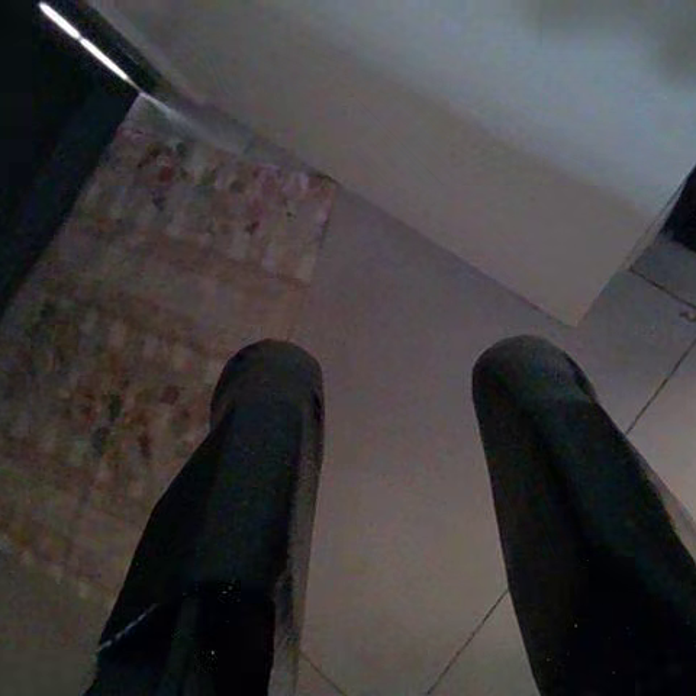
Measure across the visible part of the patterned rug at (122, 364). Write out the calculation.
Actual size ≈ 61.4 cm
Endpoints: (8, 551), (247, 162)
Apparent size = sqrt((247 - 8)^2 + (551 - 162)^2) = 457 px
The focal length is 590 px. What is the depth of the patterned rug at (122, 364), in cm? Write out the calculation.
Depth = focal length * actual size / apparent size = 590 * 61.4 / 457 = 79.3 cm
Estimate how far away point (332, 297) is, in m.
0.699
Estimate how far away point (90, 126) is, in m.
0.800
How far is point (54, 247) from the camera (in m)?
0.831
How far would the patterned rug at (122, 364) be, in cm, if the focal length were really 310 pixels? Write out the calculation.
Depth = focal length * actual size / apparent size = 310 * 61.4 / 457 = 41.6 cm
